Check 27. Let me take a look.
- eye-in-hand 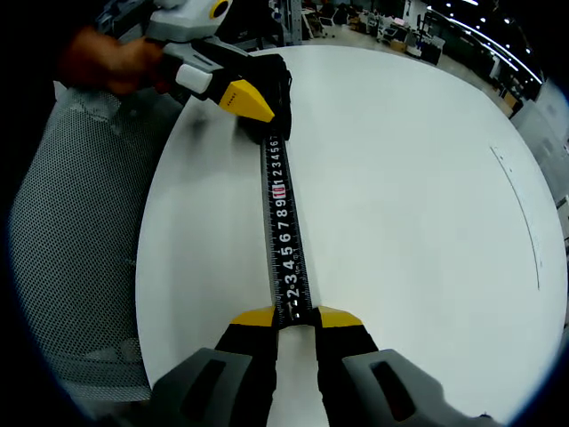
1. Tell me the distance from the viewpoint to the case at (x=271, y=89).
0.146 m
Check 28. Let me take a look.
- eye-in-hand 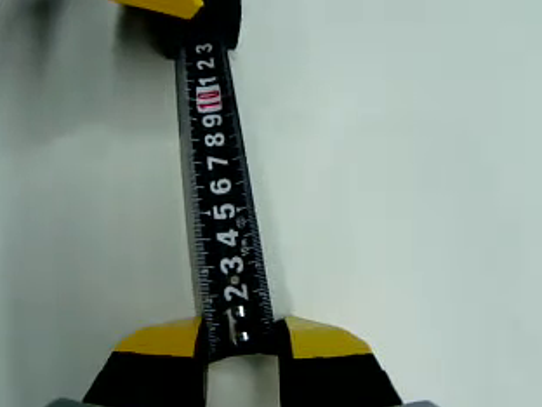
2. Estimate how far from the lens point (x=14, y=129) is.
0.159 m
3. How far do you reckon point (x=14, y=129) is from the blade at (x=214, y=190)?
0.122 m
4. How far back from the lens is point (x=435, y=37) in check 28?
0.179 m
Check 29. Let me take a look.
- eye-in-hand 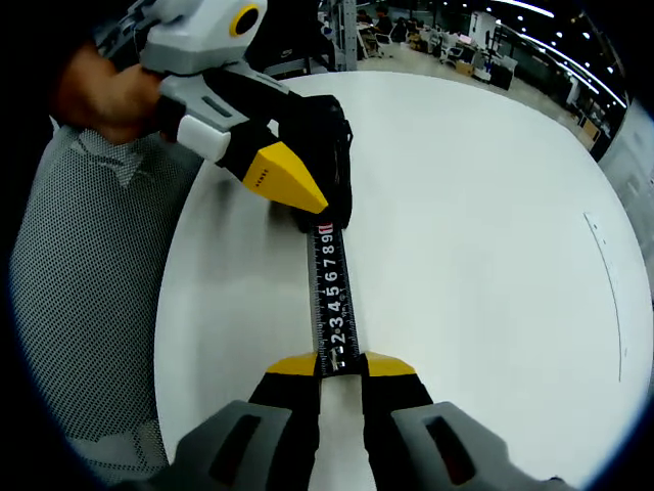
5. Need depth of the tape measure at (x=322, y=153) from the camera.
0.123 m
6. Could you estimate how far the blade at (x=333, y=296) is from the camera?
0.128 m
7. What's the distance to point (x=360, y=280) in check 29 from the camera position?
0.151 m
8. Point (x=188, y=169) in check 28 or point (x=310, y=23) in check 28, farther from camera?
point (x=310, y=23) in check 28
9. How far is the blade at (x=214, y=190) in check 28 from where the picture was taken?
0.132 m
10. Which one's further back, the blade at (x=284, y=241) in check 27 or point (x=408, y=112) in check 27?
point (x=408, y=112) in check 27
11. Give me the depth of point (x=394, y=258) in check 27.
0.139 m
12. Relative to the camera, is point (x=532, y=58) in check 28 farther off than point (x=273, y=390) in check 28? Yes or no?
yes
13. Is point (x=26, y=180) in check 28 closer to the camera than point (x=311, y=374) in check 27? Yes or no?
no
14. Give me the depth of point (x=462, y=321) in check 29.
0.131 m
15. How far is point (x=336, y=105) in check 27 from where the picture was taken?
0.222 m
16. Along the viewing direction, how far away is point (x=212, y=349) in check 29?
0.130 m
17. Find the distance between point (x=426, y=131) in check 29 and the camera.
0.236 m
